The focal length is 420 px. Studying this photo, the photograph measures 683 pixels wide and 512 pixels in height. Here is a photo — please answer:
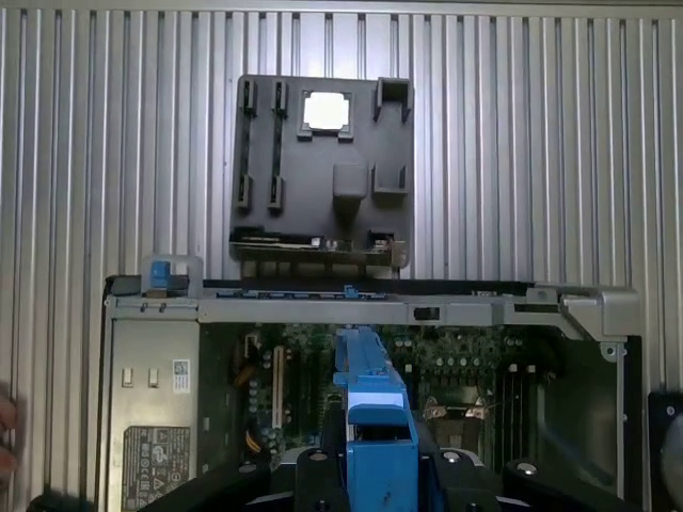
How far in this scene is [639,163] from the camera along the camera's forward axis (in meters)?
0.497

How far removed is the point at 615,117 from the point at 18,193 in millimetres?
715

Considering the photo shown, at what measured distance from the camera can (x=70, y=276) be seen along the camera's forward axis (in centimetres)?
48.4

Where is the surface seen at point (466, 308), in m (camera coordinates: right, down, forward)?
(0.096, 0.036, 0.319)

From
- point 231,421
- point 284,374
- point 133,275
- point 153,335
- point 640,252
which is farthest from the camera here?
point 640,252

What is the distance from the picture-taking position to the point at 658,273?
0.492 meters

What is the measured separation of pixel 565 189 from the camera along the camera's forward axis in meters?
0.494

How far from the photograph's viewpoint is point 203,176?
0.487m

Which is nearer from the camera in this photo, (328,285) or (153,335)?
(153,335)

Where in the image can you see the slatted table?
(555,160)

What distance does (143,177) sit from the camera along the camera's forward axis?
0.488 meters

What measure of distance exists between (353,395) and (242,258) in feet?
1.234

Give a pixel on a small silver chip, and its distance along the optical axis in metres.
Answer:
(327, 110), 0.471 metres

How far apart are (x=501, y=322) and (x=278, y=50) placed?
395 millimetres

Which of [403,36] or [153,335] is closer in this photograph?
[153,335]

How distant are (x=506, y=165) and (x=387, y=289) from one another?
20.3 cm

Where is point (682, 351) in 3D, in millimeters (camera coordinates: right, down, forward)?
(403, 107, 489)

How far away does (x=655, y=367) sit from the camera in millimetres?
489

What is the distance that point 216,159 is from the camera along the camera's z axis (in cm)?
48.8
